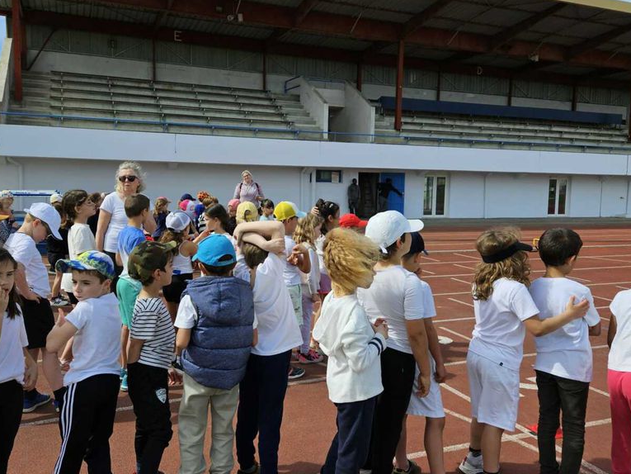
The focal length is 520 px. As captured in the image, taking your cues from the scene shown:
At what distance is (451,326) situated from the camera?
7.57m

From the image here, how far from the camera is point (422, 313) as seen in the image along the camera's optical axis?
2991 mm

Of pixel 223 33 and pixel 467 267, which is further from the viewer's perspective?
pixel 223 33

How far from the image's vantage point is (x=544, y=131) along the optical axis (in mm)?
31373

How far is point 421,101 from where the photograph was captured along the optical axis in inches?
1191

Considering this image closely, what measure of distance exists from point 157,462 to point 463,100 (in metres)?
32.2

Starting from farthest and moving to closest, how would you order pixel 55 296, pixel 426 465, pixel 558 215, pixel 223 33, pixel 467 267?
pixel 558 215
pixel 223 33
pixel 467 267
pixel 55 296
pixel 426 465

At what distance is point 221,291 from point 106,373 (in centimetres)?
82

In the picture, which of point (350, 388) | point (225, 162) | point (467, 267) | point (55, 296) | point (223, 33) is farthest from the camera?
point (223, 33)

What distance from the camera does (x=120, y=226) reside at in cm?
543

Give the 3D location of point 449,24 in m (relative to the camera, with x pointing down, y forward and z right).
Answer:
(-10.22, 25.20, 6.44)

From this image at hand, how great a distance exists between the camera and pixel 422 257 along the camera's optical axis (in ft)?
48.3

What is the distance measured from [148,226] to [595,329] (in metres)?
3.68

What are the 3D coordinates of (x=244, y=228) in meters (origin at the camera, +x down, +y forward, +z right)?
(-0.06, 3.50, -0.48)

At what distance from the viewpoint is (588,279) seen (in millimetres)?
11737

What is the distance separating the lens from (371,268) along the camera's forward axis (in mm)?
2928

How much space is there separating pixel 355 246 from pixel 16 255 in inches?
115

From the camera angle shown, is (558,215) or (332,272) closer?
(332,272)

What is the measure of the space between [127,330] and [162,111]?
2023 cm

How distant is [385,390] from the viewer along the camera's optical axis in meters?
3.20

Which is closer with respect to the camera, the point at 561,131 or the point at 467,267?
the point at 467,267

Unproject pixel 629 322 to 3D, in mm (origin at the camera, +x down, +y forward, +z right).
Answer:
(490, 3063, 1799)

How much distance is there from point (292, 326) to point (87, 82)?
22753 millimetres
